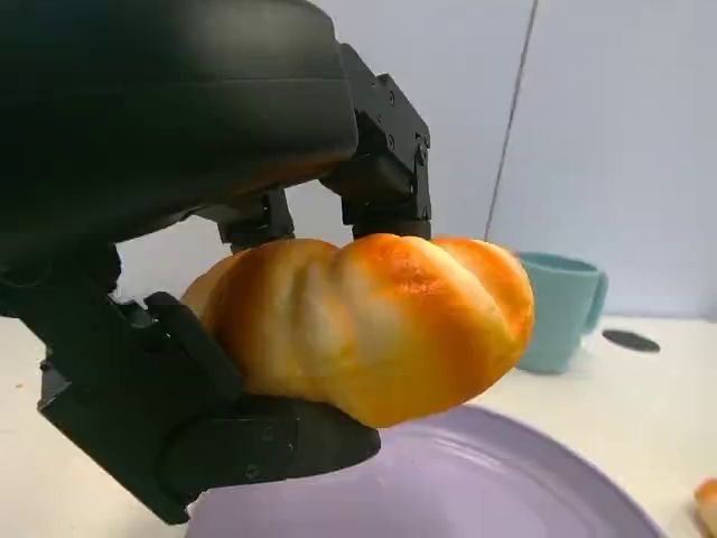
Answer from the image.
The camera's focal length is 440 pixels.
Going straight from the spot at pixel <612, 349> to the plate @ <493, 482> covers 289 mm.
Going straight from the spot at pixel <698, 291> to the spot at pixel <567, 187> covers 248 mm.
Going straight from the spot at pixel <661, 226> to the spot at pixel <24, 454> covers 629 mm.
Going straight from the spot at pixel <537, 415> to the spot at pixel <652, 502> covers 89 mm.
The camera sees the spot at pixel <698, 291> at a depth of 562 mm.
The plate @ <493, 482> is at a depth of 247 mm.
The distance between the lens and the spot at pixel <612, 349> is 462 mm.
